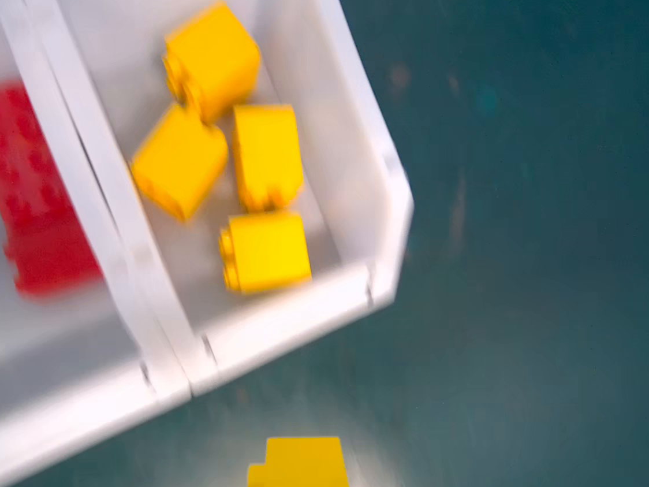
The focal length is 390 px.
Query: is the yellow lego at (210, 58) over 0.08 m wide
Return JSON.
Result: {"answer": false}
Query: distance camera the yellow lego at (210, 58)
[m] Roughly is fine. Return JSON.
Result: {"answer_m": 0.19}
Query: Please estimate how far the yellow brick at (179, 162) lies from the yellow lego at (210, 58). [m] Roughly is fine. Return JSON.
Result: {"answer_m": 0.05}
